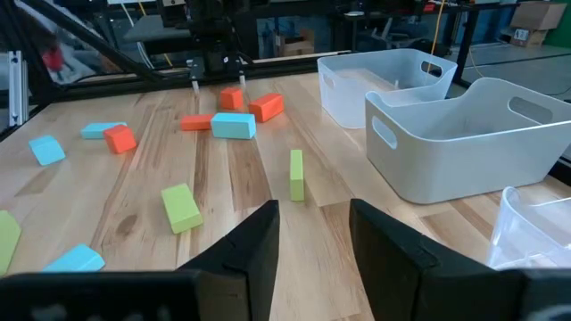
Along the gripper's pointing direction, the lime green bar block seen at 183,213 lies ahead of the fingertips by 15.7 centimetres.
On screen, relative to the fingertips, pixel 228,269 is lower.
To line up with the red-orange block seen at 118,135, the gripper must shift left.
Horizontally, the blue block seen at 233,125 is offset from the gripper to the left.
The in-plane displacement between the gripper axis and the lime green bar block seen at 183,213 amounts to 11.9 centimetres left and 9.5 centimetres down.
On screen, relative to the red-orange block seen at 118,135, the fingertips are lower.
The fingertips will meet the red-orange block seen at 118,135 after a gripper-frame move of 26.3 centimetres left, 5.5 centimetres down and 30.9 centimetres forward.
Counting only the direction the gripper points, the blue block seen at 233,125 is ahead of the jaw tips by 32.8 centimetres.
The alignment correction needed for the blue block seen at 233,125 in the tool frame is 9.7 centimetres left and 4.5 centimetres down.
